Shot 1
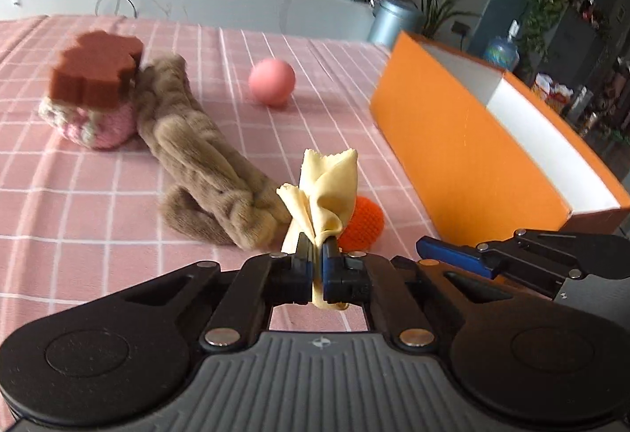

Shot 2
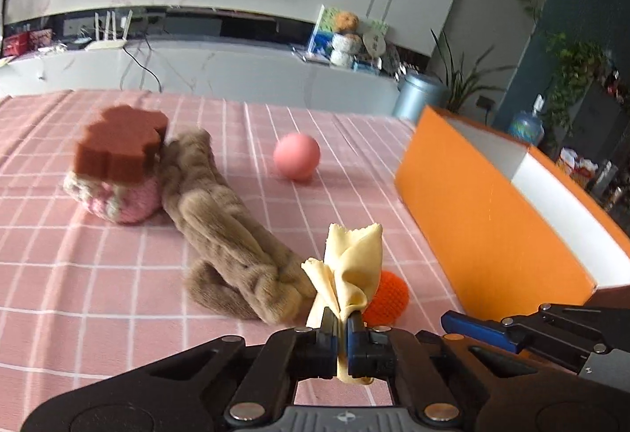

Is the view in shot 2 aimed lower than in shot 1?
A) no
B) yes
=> A) no
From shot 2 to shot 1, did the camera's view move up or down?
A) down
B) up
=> A) down
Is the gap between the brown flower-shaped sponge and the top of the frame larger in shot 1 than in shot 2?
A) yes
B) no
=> B) no
